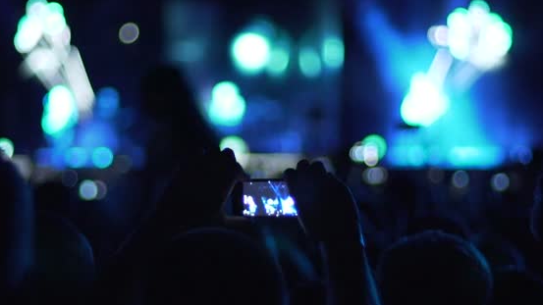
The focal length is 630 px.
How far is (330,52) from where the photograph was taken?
16.2 meters

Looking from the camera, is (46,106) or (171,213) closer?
(171,213)

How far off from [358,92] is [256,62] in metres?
3.96

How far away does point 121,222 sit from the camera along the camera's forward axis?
438 centimetres

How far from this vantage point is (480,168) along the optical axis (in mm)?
13290

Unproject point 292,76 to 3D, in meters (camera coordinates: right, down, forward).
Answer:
(0.58, -2.16, 17.61)

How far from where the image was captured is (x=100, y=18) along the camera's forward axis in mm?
15350

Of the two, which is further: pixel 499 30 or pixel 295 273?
pixel 499 30

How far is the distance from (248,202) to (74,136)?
1339cm

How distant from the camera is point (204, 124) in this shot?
358 centimetres

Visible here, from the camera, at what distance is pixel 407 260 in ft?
6.19

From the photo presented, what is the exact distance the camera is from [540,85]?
13.0 meters

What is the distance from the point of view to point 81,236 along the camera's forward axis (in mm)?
1607

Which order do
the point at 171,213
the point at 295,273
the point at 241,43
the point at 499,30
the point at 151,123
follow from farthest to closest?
the point at 241,43
the point at 499,30
the point at 151,123
the point at 295,273
the point at 171,213

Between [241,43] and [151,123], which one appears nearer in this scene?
[151,123]

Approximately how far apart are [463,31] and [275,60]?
593 cm

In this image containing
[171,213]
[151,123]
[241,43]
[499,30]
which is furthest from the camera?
[241,43]

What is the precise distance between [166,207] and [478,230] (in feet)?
13.1

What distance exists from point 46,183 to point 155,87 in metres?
0.98

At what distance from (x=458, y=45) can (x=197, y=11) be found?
7.12 meters

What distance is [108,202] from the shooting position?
6102 mm

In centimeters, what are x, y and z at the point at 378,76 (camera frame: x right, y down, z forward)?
(245, -175, 1433)

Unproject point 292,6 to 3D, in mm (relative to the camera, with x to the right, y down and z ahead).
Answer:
(570, -4048, 17302)
